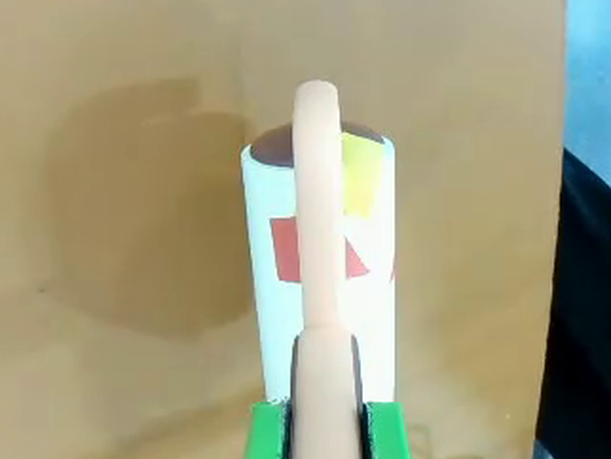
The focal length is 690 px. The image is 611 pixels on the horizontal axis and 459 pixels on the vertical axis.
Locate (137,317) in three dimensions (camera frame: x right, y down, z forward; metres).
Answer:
(-0.063, 0.033, 0.251)

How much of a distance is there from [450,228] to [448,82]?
0.071 m

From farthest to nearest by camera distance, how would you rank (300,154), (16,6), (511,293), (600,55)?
(600,55) > (511,293) > (16,6) > (300,154)

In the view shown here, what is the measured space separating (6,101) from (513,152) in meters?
0.232

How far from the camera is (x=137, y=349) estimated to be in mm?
255

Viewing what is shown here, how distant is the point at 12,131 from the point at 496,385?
30.4 centimetres

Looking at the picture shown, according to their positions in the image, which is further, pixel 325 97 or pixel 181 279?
pixel 181 279

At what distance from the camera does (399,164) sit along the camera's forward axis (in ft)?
0.951

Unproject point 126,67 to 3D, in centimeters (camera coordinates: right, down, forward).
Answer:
(-5.9, -5.3, 21.6)

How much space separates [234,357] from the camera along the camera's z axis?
0.281m

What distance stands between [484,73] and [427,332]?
13.0 centimetres

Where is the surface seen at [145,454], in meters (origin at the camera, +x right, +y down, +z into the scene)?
(-0.068, 0.094, 0.274)

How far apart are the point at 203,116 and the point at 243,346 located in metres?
0.098

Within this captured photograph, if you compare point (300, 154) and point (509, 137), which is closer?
point (300, 154)

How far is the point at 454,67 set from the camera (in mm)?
287

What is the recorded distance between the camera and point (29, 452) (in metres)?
0.244

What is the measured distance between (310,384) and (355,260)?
0.133 ft

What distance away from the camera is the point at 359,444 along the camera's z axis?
0.130 meters

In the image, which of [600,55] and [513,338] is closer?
[513,338]

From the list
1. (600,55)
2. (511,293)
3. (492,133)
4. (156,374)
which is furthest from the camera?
(600,55)

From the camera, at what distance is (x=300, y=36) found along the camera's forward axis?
24.5 centimetres

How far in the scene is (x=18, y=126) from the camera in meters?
0.204

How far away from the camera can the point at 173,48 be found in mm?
222
